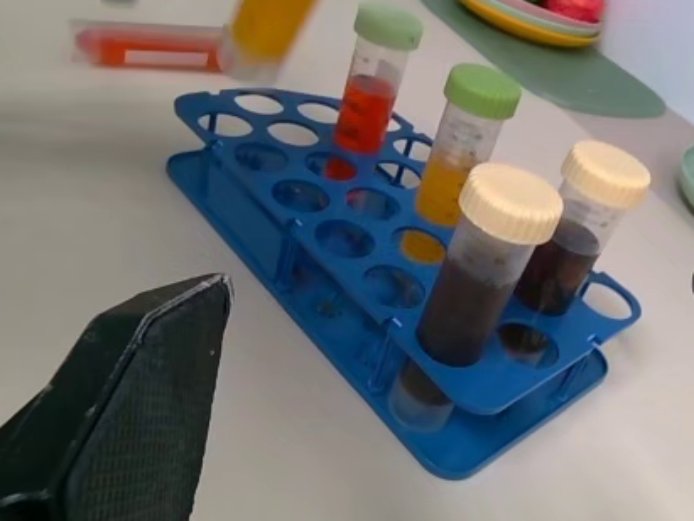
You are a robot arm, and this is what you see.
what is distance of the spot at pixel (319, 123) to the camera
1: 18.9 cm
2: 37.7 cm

2

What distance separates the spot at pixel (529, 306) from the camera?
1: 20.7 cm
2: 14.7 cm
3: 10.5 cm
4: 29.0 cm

4

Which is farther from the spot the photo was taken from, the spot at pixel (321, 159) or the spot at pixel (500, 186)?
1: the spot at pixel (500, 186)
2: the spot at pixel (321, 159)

2

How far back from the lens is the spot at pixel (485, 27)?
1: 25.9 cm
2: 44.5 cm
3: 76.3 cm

3

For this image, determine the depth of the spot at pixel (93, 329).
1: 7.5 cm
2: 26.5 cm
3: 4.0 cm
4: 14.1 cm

1

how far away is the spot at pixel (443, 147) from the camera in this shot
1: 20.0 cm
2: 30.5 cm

2

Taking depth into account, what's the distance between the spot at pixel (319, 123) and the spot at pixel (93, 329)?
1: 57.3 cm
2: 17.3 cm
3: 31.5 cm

3

